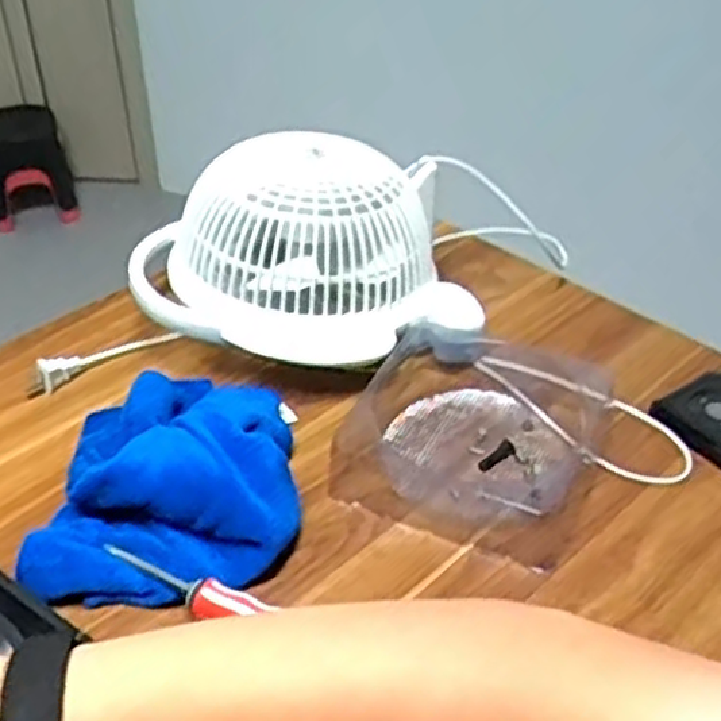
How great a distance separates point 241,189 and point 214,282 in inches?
3.06

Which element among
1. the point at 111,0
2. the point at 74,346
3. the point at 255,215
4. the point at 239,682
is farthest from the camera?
the point at 111,0

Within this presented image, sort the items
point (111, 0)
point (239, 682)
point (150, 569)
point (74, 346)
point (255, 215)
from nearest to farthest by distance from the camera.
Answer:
point (239, 682) < point (150, 569) < point (255, 215) < point (74, 346) < point (111, 0)

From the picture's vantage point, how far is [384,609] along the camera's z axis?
1.155 feet

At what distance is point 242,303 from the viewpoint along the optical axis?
2.475ft

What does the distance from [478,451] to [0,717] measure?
1.465ft

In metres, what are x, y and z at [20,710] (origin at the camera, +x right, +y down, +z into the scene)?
(-0.119, 0.123, 0.335)

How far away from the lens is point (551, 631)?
1.114ft

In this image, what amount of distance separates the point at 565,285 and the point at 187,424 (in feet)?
1.418

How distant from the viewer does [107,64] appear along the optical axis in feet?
9.046

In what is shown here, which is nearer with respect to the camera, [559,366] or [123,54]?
[559,366]

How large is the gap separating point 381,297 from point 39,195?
7.329ft

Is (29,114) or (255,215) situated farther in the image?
(29,114)

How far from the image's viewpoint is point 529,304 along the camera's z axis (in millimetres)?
943

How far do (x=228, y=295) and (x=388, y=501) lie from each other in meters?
0.213

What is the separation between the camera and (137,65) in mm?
2758

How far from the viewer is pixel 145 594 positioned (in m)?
0.595

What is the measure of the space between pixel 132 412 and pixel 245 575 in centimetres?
15.7

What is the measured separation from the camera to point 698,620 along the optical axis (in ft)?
1.943

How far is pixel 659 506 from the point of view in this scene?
663mm

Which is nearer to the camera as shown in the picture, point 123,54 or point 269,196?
point 269,196

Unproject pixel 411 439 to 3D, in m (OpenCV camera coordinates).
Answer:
(0.039, 0.061, 0.739)

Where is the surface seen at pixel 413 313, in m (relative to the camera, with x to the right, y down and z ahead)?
(0.045, -0.039, 0.804)
